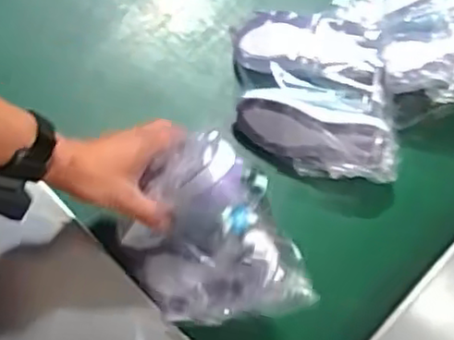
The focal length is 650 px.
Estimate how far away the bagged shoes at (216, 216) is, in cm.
66.7
